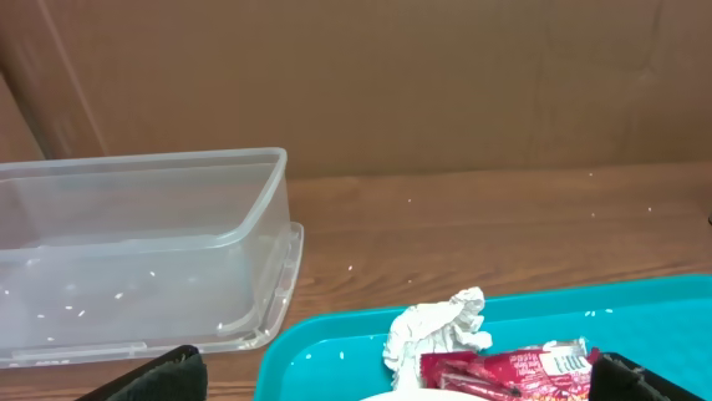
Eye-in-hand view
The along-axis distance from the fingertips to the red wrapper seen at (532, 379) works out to 129 mm.
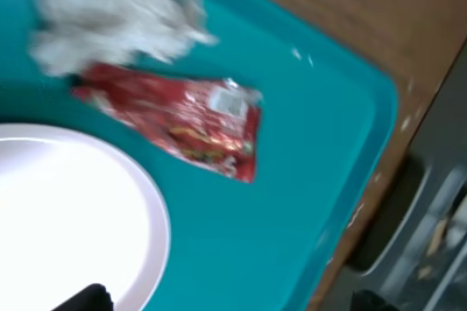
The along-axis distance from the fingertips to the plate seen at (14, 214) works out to 117 mm.
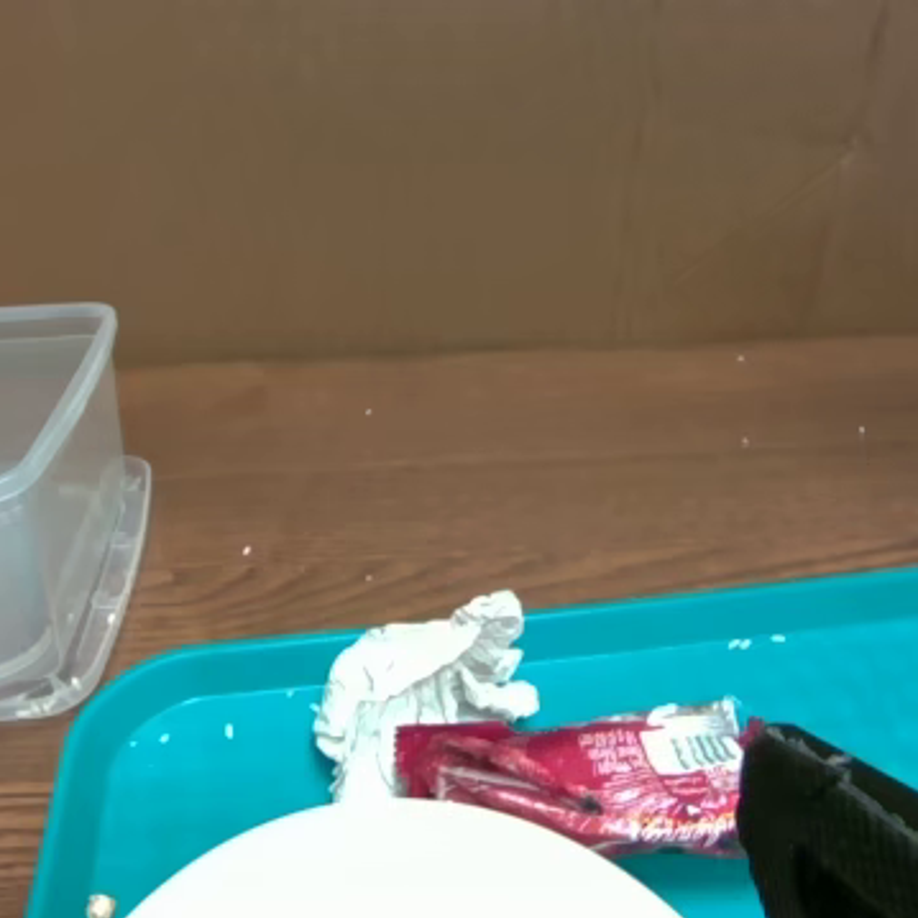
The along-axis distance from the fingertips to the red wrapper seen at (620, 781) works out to 130 mm.
